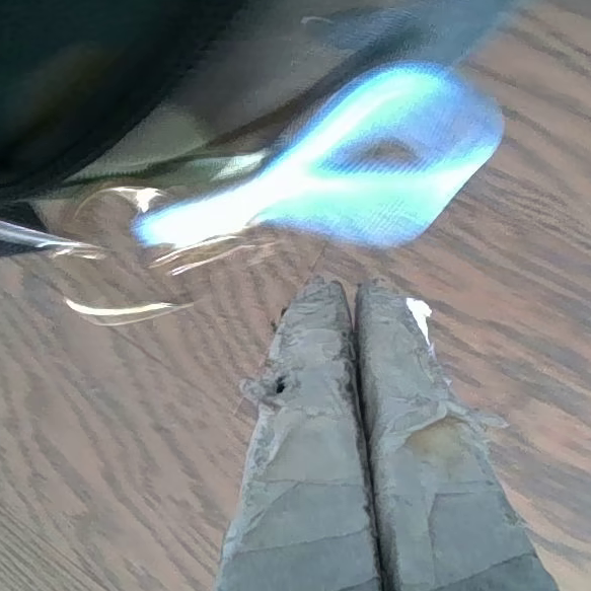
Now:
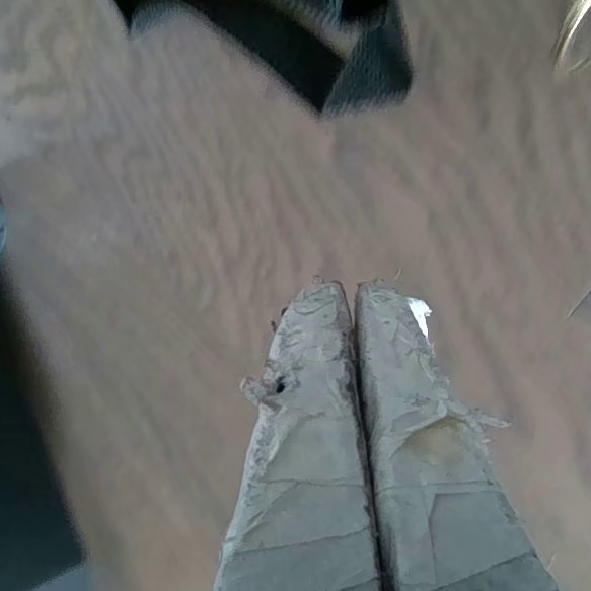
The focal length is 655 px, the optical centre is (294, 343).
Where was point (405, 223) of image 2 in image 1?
[94, 346]
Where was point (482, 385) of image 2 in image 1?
[181, 485]
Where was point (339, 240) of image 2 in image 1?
[40, 364]
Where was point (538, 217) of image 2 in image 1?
[199, 337]
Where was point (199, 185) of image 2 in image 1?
out of view
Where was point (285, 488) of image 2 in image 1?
on the gripper
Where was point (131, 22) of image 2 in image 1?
out of view
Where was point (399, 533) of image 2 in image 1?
on the gripper
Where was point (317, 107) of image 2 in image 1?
out of view
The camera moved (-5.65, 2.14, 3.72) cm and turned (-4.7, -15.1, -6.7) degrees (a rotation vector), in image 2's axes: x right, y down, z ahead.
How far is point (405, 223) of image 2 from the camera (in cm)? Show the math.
Same point in image 1: (94, 346)
Lens distortion: small
With the camera's turn undone = (94, 346) rotated by (4.7, 15.1, 6.7) degrees = (276, 280)
Disparity in x = 276 - 405 = -129 px
Pixels from centre = 276 - 294 = -18 px
Depth = (focal length * move right - pixels from centre * move ahead) / disparity = (655 * (-5.65) - (-18) * 3.72) / (-129) = (-3700.75 - (-66.96)) / (-129) = -3633.79 / (-129) = 28.2 cm
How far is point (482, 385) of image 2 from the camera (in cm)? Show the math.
Same point in image 1: (181, 485)
Lens distortion: small
With the camera's turn undone = (181, 485) rotated by (4.7, 15.1, 6.7) degrees = (343, 424)
Disparity in x = 343 - 482 = -139 px
Pixels from centre = 343 - 294 = 49 px
Depth = (focal length * move right - pixels from centre * move ahead) / disparity = (655 * (-5.65) - 49 * 3.72) / (-139) = (-3700.75 - 182.28) / (-139) = -3883.03 / (-139) = 27.9 cm
